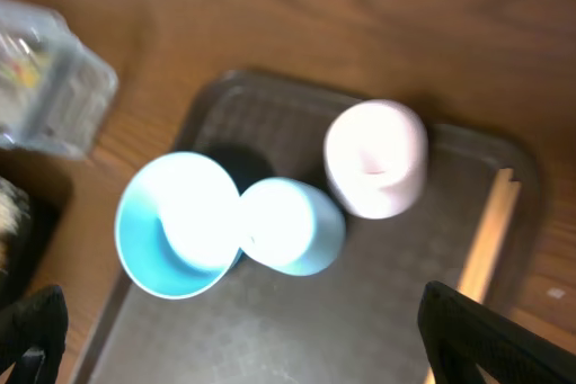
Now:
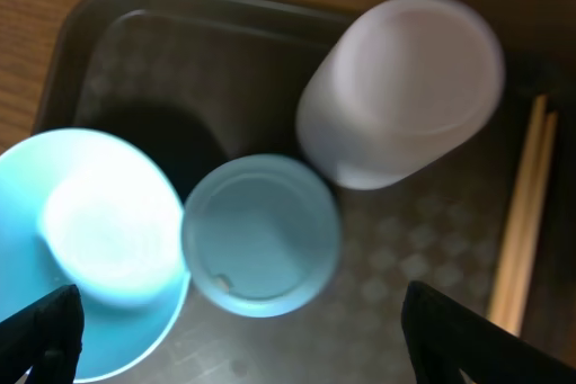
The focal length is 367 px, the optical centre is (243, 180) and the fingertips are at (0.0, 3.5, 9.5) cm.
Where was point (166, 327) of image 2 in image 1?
[219, 274]
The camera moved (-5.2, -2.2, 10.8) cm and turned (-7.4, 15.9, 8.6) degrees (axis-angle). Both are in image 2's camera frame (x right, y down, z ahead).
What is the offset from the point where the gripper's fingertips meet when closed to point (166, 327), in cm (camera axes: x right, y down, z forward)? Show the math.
Same point in image 1: (219, 274)
Lens distortion: small
Corrected for the turn = (219, 274) rotated by (7.4, -15.9, -8.6) degrees = (126, 239)
Parallax in y = 239 - 327 = -88 px
Pixels from centre = 239 - 180 = 59 px
Depth = (focal length · move down - pixels from centre · move ahead) / parallax = (367 · (-2.2) - 59 · 10.8) / (-88) = (-807.4 - 637.2) / (-88) = -1444.6 / (-88) = 16.4 cm
Right of the camera = (x - centre x) · depth / focal length = (166 - 243) · 16.4 / 367 = -3.4 cm
Down from the camera = (y - centre y) · depth / focal length = (327 - 180) · 16.4 / 367 = 6.6 cm
Offset = (right, down, depth) - fingertips = (-3.4, 6.6, 16.4) - (0.0, 3.5, 9.5) = (-3.4, 3.1, 6.9) cm
Between the fingers? no
